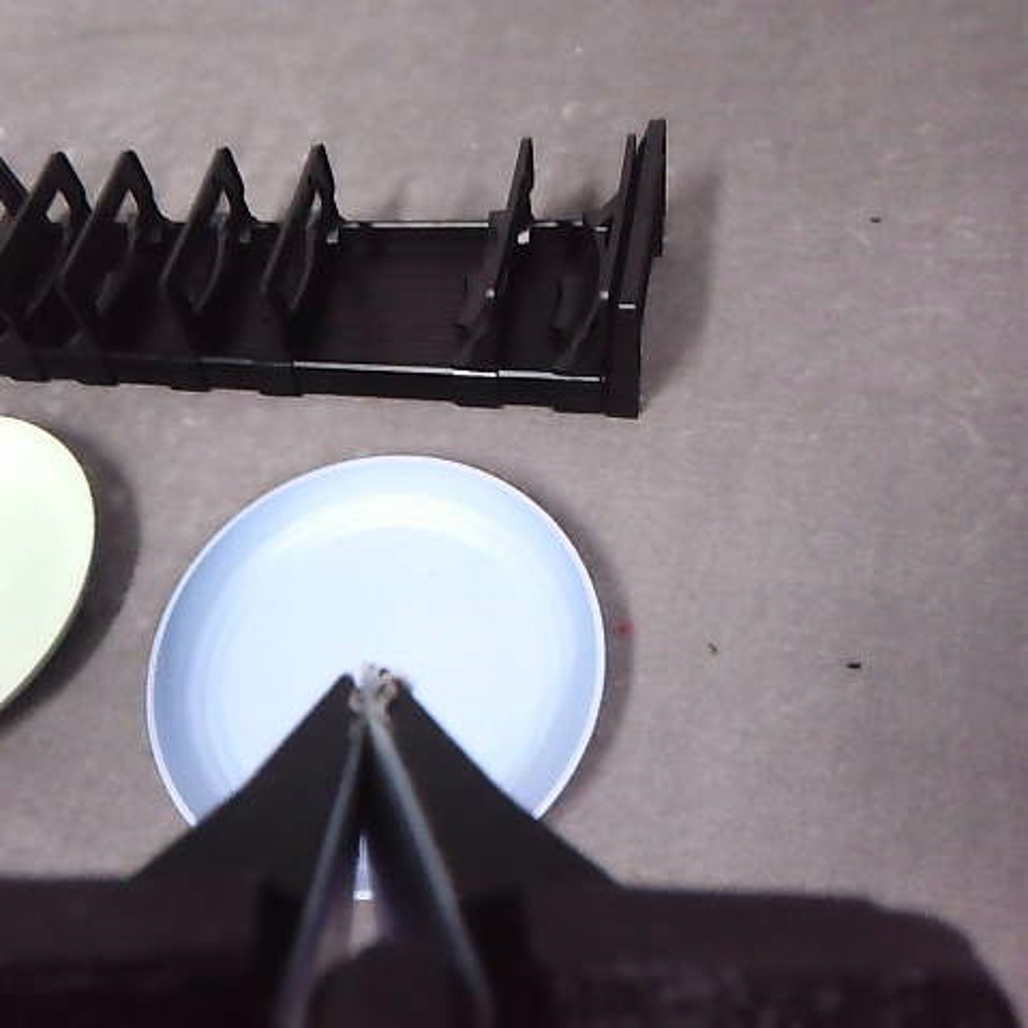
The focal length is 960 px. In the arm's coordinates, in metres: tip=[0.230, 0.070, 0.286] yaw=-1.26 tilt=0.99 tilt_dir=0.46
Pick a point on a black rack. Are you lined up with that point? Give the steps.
Black rack: pixel (510, 309)
Where the gripper would land, going straight down: (529, 1000)
Error right in the image ~ 0.019 m
Error up in the image ~ 0.323 m
Image right, in the arm's axes = (cos(yaw), sin(yaw)) = (cos(-1.26), sin(-1.26)) = (0.306, -0.952)
Image up, in the arm's axes = (-sin(yaw), cos(yaw)) = (0.952, 0.306)
Move = error right * image right + error up * image up = 0.019 * (0.306, -0.952) + 0.323 * (0.952, 0.306) = (0.313, 0.081) m
Goal = tip + move = (0.230, 0.070) + (0.313, 0.081) = (0.543, 0.151) m
Distance to move = sqrt(0.313**2 + 0.081**2) = 0.323 m
Lined up (within 0.02 m)? 0.323 >= 0.02, so no
